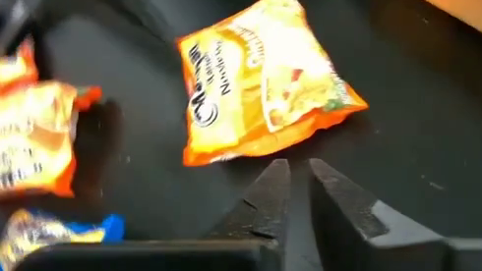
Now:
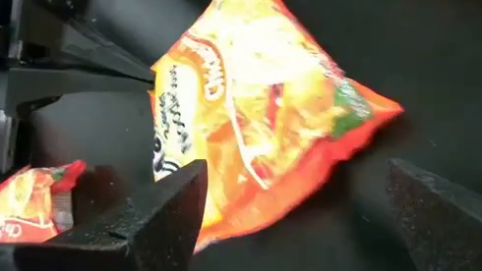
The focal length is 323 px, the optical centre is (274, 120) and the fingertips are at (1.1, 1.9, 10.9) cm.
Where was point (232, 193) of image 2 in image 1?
[250, 129]
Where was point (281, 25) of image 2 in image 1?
[308, 35]
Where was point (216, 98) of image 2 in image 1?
[257, 66]
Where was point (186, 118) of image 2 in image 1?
[229, 74]
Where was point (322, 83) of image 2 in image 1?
[326, 77]
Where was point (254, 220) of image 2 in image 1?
[256, 150]
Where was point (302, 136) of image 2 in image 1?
[305, 105]
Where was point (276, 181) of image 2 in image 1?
[281, 129]
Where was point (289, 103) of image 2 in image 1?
[303, 82]
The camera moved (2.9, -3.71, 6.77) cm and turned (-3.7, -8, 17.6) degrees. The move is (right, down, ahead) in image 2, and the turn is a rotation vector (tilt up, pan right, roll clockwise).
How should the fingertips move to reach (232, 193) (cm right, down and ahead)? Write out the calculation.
In image 1: (250, 129)
Lens distortion: small
With the camera's turn undone = (250, 129) rotated by (3.7, 8, -17.6) degrees = (295, 108)
Parallax in y = 108 - 193 = -85 px
Pixels from centre = 108 - 120 = -12 px
Depth = (focal length × move down - pixels from centre × move ahead) / parallax = (323 × (-3.71) - (-12) × 6.77) / (-85) = (-1198.33 - (-81.24)) / (-85) = -1117.09 / (-85) = 13.1 cm
Right of the camera = (x - centre x) × depth / focal length = (232 - 274) × 13.1 / 323 = -1.7 cm
Down from the camera = (y - centre y) × depth / focal length = (193 - 120) × 13.1 / 323 = 3.0 cm
From the fingertips = (right, down, depth) - fingertips = (-1.7, 3.0, 13.1) - (1.1, 1.9, 10.9) = (-2.8, 1.1, 2.2) cm
Between the fingers? no
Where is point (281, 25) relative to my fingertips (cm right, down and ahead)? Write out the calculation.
In image 1: (308, 35)
Lens distortion: small
With the camera's turn undone = (308, 35) rotated by (3.7, 8, -17.6) degrees = (323, -3)
Parallax in x = 323 - 281 = 42 px
Pixels from centre = 323 - 274 = 49 px
Depth = (focal length × move right - pixels from centre × move ahead) / parallax = (323 × 2.9 - 49 × 6.77) / 42 = (936.7 - 331.73) / 42 = 604.97 / 42 = 14.4 cm
Right of the camera = (x - centre x) × depth / focal length = (281 - 274) × 14.4 / 323 = 0.3 cm
Down from the camera = (y - centre y) × depth / focal length = (25 - 120) × 14.4 / 323 = -4.2 cm
From the fingertips = (right, down, depth) - fingertips = (0.3, -4.2, 14.4) - (1.1, 1.9, 10.9) = (-0.8, -6.1, 3.5) cm
Between the fingers? no
